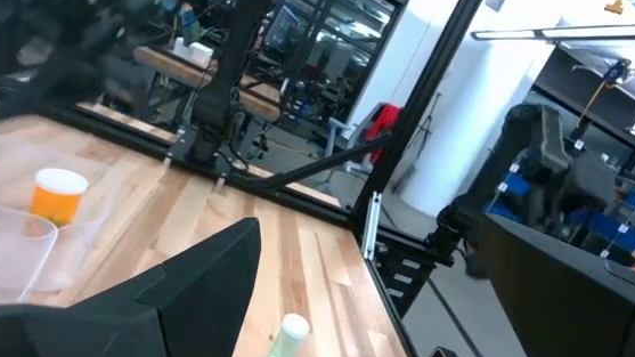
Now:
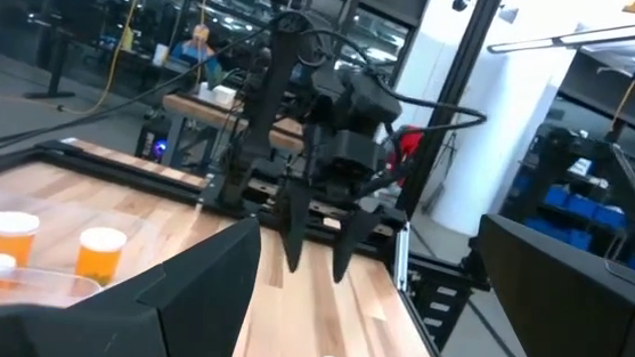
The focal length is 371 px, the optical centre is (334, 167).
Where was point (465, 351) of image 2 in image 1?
[423, 322]
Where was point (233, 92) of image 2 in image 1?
[210, 51]
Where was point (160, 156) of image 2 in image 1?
[128, 108]
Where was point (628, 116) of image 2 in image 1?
[594, 115]
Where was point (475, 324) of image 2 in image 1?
[431, 297]
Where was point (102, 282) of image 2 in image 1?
[58, 224]
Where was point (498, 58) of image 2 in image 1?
[481, 45]
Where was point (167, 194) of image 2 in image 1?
[133, 145]
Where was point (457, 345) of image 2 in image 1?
[416, 315]
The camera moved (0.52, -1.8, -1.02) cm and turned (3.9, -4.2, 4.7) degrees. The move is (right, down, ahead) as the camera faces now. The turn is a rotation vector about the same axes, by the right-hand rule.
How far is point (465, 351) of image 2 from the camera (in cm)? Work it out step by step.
Match in image 1: (423, 322)
Lens distortion: small
With the camera's turn undone = (423, 322) rotated by (-3.9, 4.2, -4.7) degrees = (470, 347)
Parallax in x = 470 - 465 = 5 px, too small to triangulate
Depth ≈ 240.1 cm
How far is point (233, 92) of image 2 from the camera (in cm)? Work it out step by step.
Match in image 1: (210, 51)
Lens distortion: small
With the camera's turn undone = (210, 51) rotated by (-3.9, 4.2, -4.7) degrees = (234, 89)
Parallax in y = 89 - 92 = -3 px, too small to triangulate
Depth ≈ 231.5 cm
